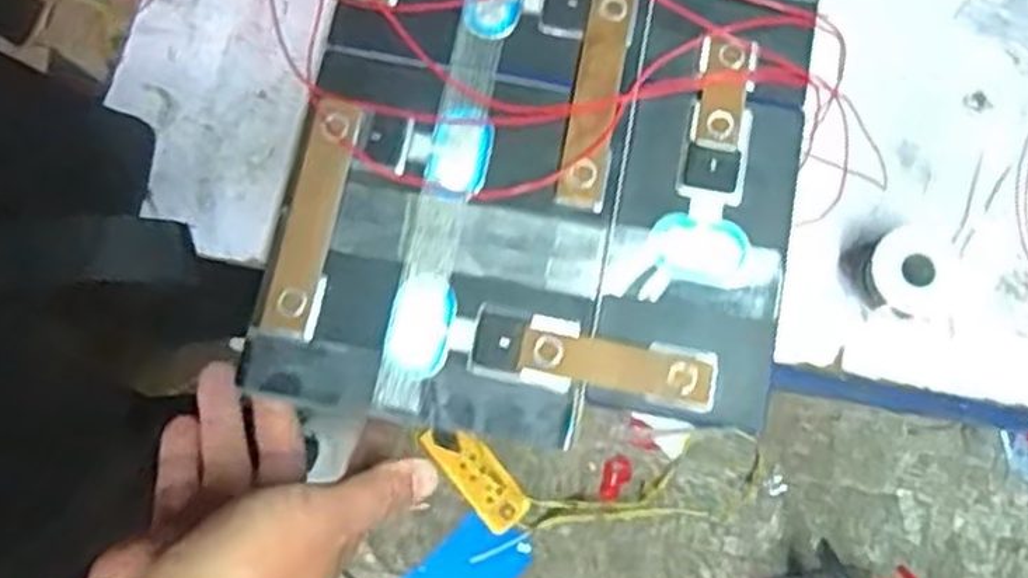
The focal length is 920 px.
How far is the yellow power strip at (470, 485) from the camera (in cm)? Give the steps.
Opposite edges: (431, 430), (513, 530)
True span ≈ 17.3 cm
Apparent span = √((513 − 431)² + (530 − 430)²) = 129 px
Depth = focal length × true span / apparent span = 920 × 17.3 / 129 = 123.4 cm
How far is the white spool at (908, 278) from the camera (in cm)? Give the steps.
Opposite edges: (912, 226), (912, 318)
True span ≈ 5.8 cm
Apparent span = 318 − 226 = 92 px
Depth = focal length × true span / apparent span = 920 × 5.8 / 92 = 58.0 cm
